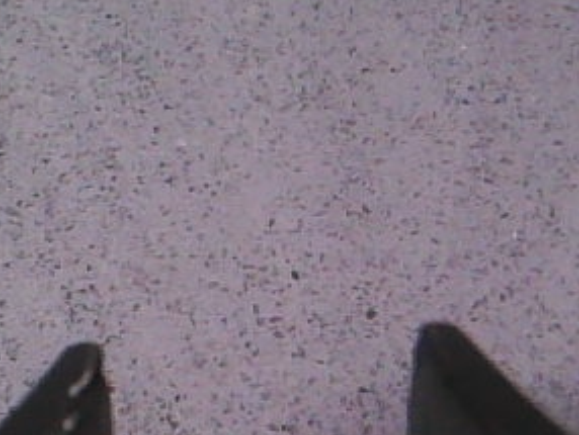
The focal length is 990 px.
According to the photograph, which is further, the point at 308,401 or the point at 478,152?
the point at 478,152

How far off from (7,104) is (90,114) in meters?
0.032

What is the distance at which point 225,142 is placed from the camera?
1.142 feet

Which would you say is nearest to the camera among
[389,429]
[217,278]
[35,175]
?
[389,429]

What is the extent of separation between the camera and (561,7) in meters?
0.370

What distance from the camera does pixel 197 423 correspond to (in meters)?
0.301

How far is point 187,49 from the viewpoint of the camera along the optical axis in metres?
0.369

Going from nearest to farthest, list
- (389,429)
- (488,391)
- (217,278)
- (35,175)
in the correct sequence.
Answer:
(488,391) → (389,429) → (217,278) → (35,175)

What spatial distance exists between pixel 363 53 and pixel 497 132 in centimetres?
5.7

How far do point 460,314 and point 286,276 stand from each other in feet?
0.182

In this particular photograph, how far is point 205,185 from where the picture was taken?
0.340 metres

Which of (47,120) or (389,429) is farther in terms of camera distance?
(47,120)

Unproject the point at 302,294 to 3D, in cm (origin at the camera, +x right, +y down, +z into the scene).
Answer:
(0.4, 2.4, 31.9)

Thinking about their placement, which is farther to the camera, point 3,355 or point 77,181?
point 77,181

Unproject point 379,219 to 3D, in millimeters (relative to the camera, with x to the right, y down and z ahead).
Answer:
(30, 1, 331)

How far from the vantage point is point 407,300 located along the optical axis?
0.317 m

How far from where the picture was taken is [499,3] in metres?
0.372

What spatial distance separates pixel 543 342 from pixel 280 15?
0.154 meters

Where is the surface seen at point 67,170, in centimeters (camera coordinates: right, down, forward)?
(-7.8, -1.6, 34.6)

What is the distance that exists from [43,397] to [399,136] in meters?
0.259

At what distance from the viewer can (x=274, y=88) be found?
1.177 ft

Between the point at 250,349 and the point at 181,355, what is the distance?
0.070 feet

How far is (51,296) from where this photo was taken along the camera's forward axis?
1.058ft
